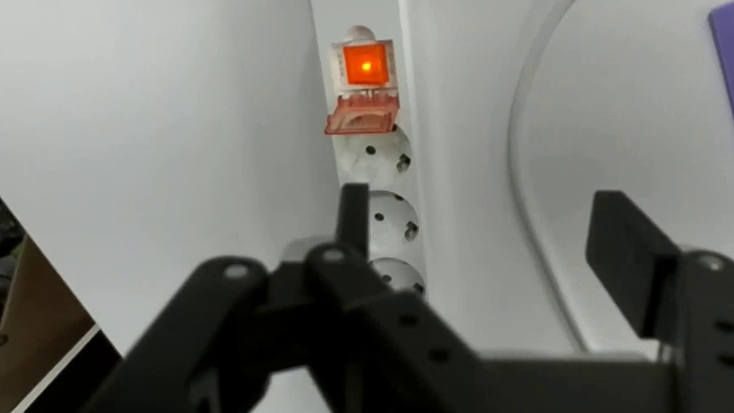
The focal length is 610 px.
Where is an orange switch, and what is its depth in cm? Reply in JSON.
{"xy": [363, 56], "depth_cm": 30.2}
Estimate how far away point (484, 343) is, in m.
0.410
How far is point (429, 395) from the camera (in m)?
0.078
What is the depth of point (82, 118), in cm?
40.1
